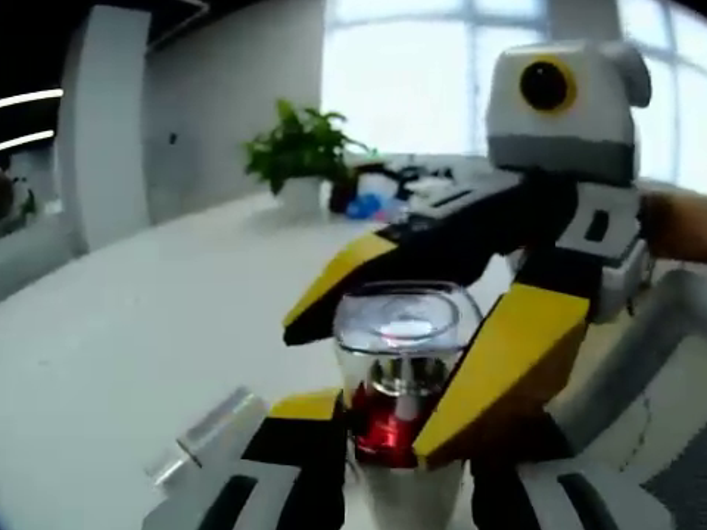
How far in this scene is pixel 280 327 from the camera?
0.383 meters

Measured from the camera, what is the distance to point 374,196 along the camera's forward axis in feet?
2.867

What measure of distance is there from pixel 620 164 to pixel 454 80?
7.065ft

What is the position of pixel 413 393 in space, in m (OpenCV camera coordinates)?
(0.015, 0.033, 0.075)

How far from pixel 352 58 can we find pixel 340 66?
0.353 ft

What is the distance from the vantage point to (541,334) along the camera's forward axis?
60mm

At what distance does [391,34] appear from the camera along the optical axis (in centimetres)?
177.3

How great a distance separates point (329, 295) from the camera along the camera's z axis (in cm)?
10.5

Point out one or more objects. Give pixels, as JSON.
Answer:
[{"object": "clear-capped bottle", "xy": [399, 395]}]

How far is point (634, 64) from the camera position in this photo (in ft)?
0.236

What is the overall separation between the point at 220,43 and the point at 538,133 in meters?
3.021

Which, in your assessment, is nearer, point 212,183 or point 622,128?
point 622,128

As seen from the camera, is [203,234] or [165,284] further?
[203,234]

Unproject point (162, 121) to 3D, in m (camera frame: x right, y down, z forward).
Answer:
(-1.952, -1.373, 2.459)

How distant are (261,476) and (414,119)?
2.212 meters

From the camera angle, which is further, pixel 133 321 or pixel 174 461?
pixel 133 321

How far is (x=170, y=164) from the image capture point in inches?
101.59

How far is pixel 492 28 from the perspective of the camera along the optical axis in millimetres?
1535
